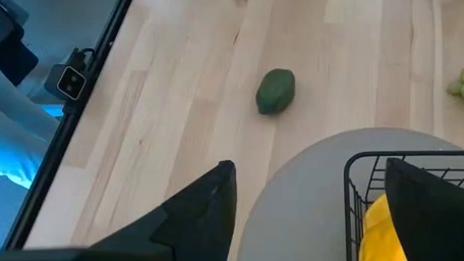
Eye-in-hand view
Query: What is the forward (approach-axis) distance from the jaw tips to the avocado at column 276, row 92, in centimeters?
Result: 35.8 centimeters forward.
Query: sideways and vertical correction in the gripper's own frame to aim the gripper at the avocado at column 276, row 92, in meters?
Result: Move the gripper 0.015 meters to the left and 0.069 meters down.
